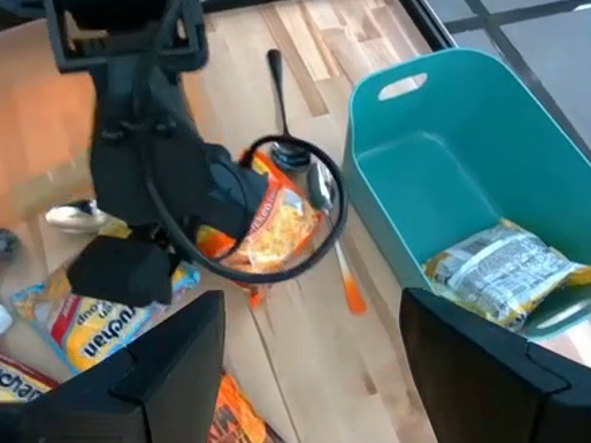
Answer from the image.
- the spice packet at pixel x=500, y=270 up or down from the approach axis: down
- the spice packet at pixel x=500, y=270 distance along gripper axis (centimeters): 26.9
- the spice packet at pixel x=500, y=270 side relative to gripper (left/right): right
